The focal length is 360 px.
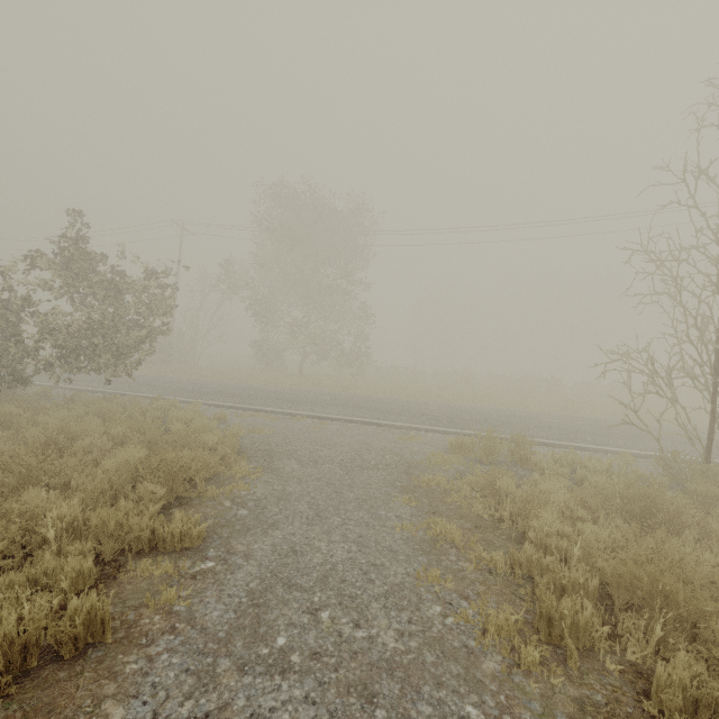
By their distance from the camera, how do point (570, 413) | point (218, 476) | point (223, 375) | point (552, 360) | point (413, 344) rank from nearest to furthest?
point (218, 476) < point (570, 413) < point (223, 375) < point (552, 360) < point (413, 344)

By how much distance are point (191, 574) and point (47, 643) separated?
1195 mm

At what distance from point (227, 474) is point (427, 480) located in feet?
12.7

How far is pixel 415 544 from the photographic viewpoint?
4781 millimetres

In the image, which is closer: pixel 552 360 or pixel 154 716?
pixel 154 716

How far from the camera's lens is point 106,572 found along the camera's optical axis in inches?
149

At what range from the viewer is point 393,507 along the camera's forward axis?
19.4 ft

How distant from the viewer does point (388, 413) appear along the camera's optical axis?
1287 centimetres

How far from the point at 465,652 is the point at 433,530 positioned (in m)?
2.10

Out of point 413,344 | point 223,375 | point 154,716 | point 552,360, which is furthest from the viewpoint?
point 413,344

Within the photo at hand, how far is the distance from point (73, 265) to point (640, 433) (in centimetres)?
1924

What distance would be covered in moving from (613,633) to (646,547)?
1.19 metres

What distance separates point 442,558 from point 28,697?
12.6 feet

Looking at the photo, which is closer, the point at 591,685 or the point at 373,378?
the point at 591,685

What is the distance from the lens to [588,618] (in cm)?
315

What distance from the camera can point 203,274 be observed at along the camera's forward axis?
3011cm

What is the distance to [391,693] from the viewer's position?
2633 millimetres

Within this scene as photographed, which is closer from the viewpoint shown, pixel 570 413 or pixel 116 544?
pixel 116 544

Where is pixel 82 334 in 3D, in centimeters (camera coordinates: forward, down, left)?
(1127, -79, 868)

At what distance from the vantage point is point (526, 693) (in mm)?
2705

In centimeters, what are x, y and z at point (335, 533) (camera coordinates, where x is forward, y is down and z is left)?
(494, 238, 33)
